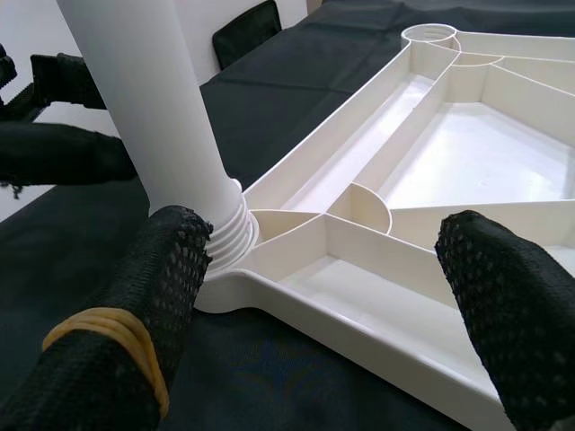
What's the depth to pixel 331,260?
Maybe 216 millimeters.
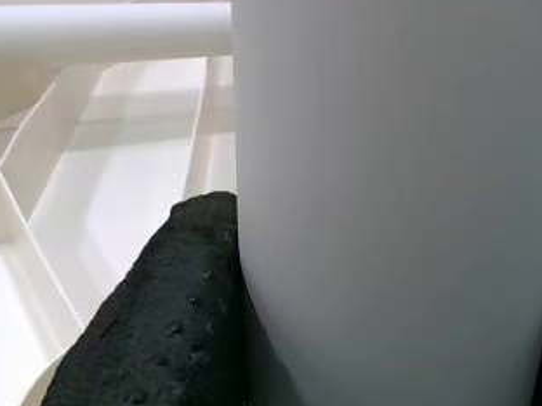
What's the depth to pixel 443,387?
Maybe 70 millimeters.
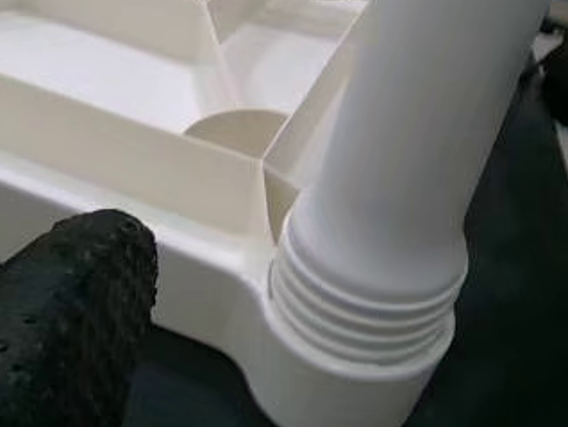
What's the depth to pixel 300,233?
Maybe 179 millimeters.
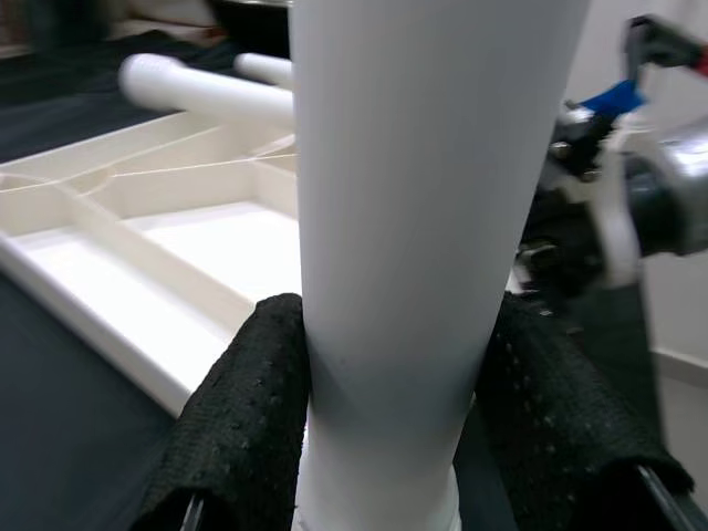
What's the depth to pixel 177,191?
Maybe 336 millimeters.
